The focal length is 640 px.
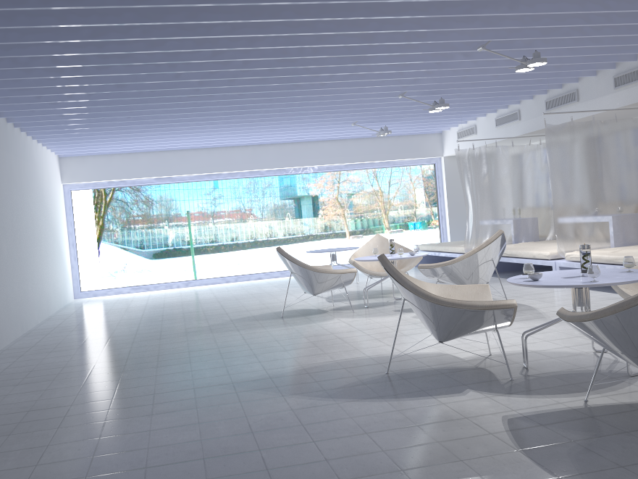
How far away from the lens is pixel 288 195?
13.6 meters

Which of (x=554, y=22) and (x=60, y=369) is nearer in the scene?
(x=60, y=369)

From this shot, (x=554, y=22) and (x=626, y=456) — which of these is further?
(x=554, y=22)

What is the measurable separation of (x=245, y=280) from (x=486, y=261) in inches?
243

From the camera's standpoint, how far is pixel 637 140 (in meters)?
7.58

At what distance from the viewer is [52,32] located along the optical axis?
4572 millimetres

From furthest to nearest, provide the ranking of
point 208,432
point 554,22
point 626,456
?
1. point 554,22
2. point 208,432
3. point 626,456

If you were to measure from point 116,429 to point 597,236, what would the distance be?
6.04 m

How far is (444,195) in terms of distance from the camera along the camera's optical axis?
12.6 metres

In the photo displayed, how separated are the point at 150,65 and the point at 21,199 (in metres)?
3.13

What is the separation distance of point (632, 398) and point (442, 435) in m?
1.03

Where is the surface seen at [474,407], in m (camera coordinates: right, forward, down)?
(0.78, 3.25, 0.84)

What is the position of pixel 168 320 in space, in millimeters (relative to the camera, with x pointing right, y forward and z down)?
(-1737, 7349, 935)

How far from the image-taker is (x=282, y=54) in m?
5.66

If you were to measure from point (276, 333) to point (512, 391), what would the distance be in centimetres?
279

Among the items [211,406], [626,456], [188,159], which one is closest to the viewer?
[626,456]

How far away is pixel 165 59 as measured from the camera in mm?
5433

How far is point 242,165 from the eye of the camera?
11.6 meters

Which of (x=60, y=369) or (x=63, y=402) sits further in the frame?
(x=60, y=369)

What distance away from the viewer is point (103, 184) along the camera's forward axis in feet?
36.6

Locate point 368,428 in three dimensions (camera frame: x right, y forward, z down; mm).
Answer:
(236, 3051, 896)

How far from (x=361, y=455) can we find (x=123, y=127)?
7.07m

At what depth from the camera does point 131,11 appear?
14.3ft
